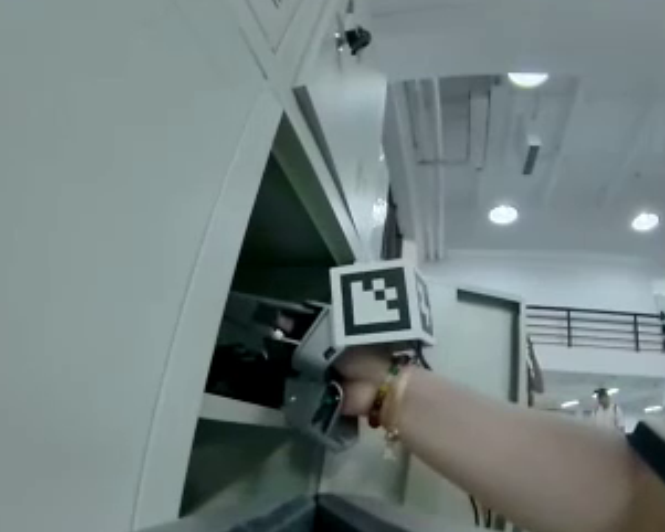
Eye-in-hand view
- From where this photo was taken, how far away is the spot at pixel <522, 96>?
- I'd estimate 3.618 metres.
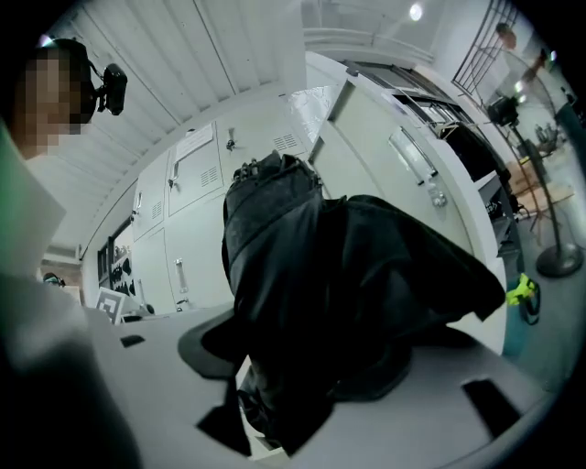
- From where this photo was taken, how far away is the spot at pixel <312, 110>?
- I'd estimate 0.485 metres.
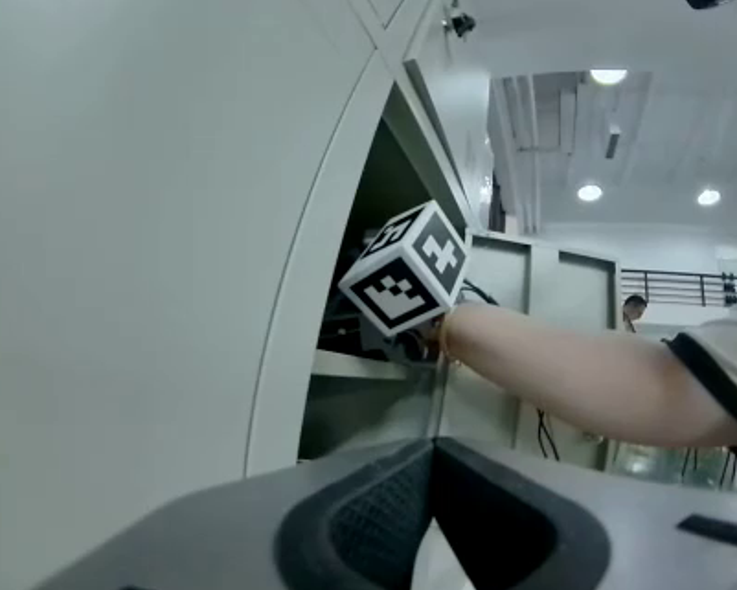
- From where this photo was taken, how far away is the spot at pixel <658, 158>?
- I'd estimate 2.594 metres.
